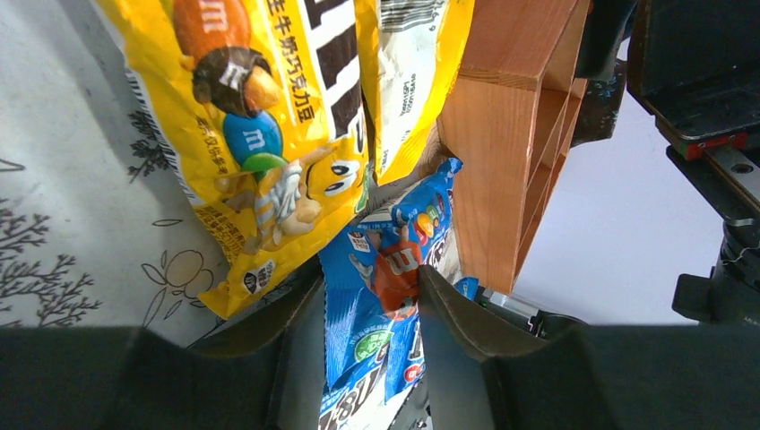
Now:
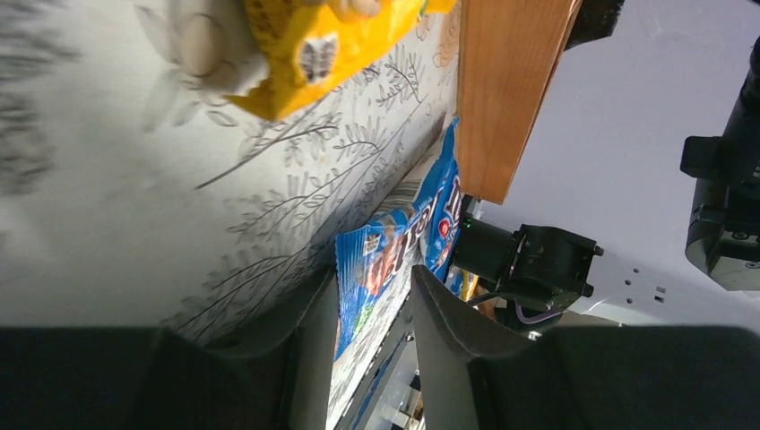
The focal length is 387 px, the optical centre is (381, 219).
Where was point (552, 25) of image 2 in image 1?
[515, 165]
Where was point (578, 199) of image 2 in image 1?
[610, 278]
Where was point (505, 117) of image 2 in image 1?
[495, 226]
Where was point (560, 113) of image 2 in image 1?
[584, 193]
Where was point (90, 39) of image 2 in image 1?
[108, 292]
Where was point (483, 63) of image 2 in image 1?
[467, 185]
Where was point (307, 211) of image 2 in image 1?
hidden
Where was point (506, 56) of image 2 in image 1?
[485, 182]
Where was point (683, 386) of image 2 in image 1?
on the gripper
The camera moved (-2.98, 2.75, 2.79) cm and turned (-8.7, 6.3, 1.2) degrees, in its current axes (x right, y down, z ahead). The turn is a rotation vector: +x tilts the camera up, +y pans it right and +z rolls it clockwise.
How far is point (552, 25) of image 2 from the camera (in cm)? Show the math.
Match in image 1: (515, 165)
Lens distortion: small
Corrected for the turn = (515, 165) rotated by (8.7, -6.3, -1.2) degrees = (471, 104)
Disparity in x = 471 − 552 = -81 px
Pixels from centre = 471 − 381 = 90 px
Depth = (focal length × move right − pixels from centre × move ahead) / disparity = (387 × (-2.98) − 90 × 2.79) / (-81) = (-1153.26 − 251.1) / (-81) = -1404.36 / (-81) = 17.3 cm
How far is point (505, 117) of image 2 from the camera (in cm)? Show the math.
Match in image 1: (495, 226)
Lens distortion: small
Corrected for the turn = (495, 226) rotated by (8.7, -6.3, -1.2) degrees = (450, 166)
Disparity in x = 450 − 505 = -55 px
Pixels from centre = 450 − 381 = 69 px
Depth = (focal length × move right − pixels from centre × move ahead) / disparity = (387 × (-2.98) − 69 × 2.79) / (-55) = (-1153.26 − 192.51) / (-55) = -1345.77 / (-55) = 24.5 cm
